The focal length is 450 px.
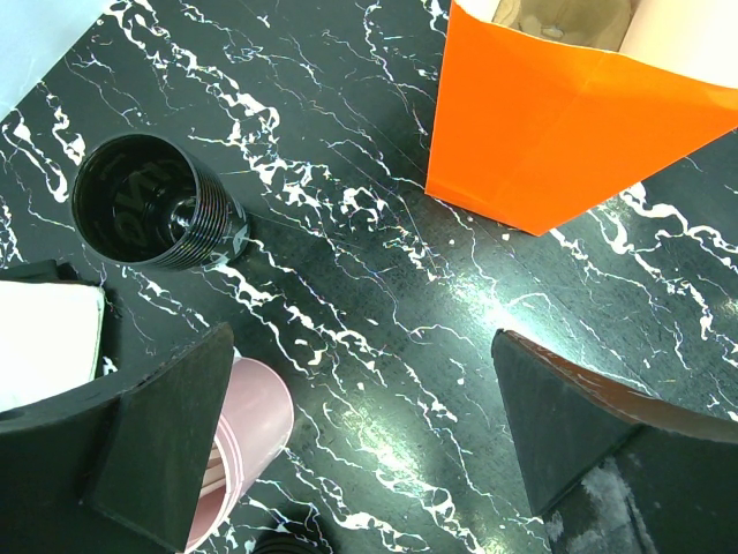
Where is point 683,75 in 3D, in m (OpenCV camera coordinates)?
(0.101, -0.066, 0.144)

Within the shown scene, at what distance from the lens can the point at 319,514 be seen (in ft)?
1.342

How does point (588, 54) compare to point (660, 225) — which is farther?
point (660, 225)

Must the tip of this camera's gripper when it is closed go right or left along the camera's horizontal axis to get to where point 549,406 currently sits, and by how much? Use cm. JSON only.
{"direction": "right", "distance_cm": 4.4}

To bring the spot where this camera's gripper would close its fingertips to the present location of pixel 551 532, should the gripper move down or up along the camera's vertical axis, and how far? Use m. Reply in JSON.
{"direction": "down", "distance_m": 0.040}

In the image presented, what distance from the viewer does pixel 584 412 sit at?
9.0cm

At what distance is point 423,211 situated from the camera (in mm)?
416

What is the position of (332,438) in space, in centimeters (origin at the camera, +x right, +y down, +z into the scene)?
(-3.5, 14.4, 41.2)

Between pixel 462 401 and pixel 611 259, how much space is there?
0.185m

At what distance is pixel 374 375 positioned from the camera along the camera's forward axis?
0.412 m

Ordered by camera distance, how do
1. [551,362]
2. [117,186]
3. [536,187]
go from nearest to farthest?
[551,362] → [536,187] → [117,186]

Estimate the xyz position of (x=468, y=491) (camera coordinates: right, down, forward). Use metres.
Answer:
(0.088, 0.188, 0.400)

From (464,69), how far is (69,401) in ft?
0.576

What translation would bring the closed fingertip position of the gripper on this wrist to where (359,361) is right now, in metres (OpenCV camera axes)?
(-0.009, 0.055, 0.264)

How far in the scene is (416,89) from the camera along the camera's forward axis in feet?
1.385

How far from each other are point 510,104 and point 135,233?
0.947 ft

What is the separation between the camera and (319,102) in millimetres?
428

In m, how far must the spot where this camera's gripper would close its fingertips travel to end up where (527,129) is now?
0.134

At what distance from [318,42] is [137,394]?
0.427m

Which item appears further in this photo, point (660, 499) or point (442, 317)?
point (442, 317)

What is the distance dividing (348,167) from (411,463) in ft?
0.911

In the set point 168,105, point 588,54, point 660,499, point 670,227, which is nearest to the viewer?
point 660,499

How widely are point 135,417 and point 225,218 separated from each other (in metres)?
0.266

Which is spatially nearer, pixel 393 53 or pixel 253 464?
pixel 253 464

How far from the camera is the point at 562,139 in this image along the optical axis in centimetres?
20.8

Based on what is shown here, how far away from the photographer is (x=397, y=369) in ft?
1.347

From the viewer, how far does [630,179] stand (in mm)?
224
